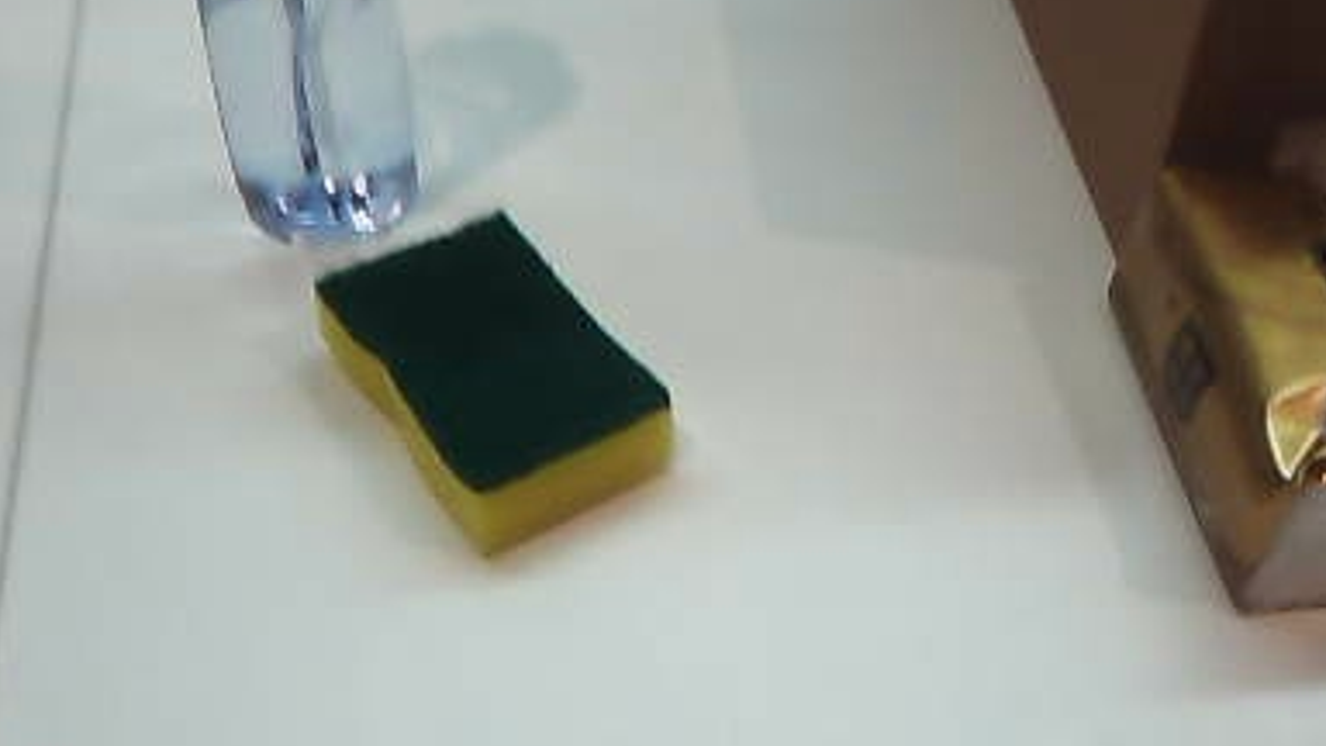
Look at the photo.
What is the distance between the camera and the sponge at pixel x=526, y=412?
Looks like 46.4 cm.
Could you tell me whether the sponge at pixel x=526, y=412 would fit into a gap 2.8 cm wide? Write 1 for yes and 0 for no.
0
